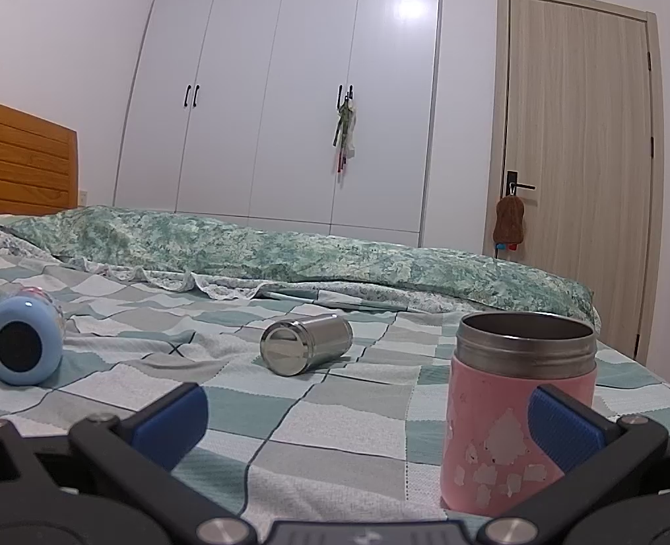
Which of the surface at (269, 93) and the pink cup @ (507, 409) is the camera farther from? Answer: surface at (269, 93)
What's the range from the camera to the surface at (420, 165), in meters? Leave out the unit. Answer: 2.321
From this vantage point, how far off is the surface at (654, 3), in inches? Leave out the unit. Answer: 80.8
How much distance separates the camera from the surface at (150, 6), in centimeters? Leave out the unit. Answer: 260.6
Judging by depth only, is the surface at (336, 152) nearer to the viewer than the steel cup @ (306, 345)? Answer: no
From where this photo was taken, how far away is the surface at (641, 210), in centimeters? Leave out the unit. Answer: 211.4
